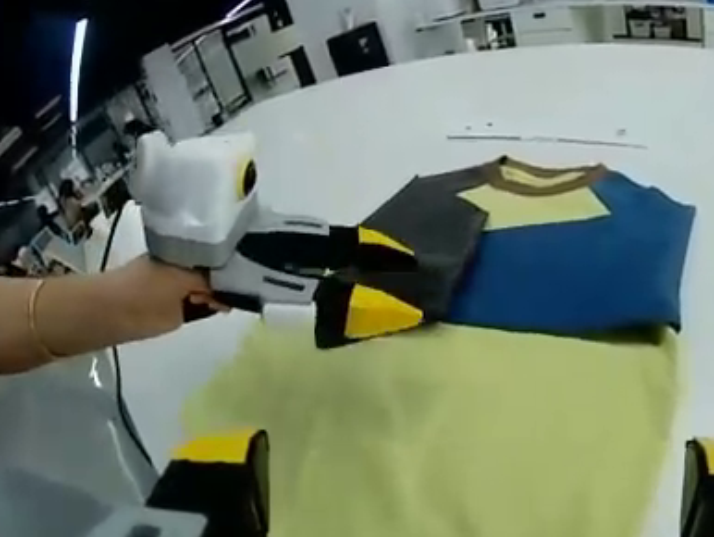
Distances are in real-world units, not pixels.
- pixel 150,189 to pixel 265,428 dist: 19.3 centimeters
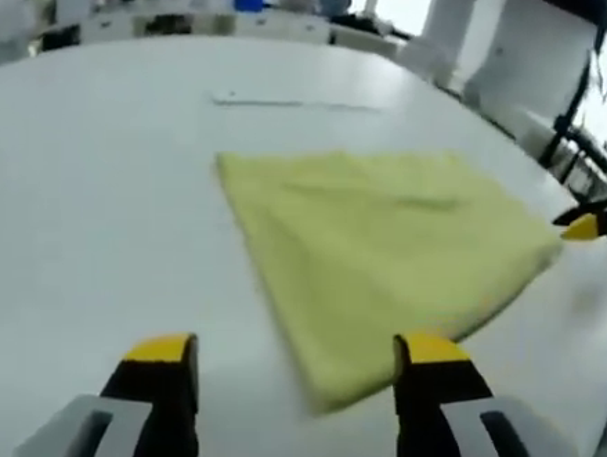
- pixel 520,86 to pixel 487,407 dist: 485.3 centimeters
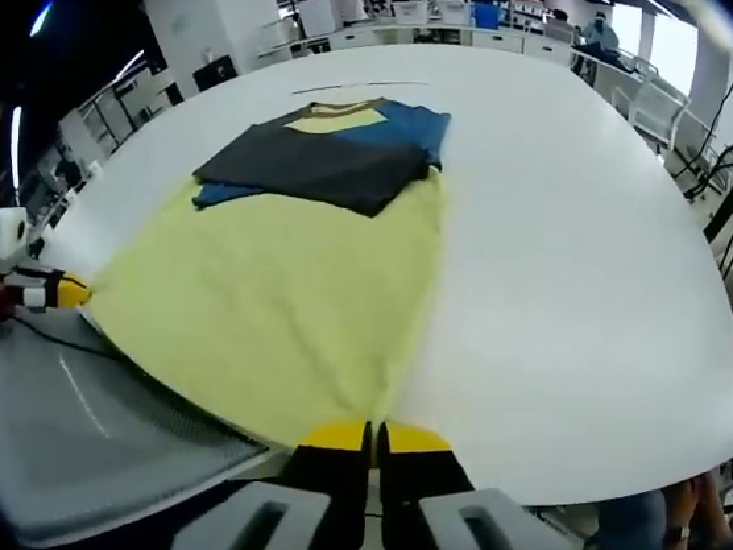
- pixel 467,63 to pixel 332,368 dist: 73.0 centimeters
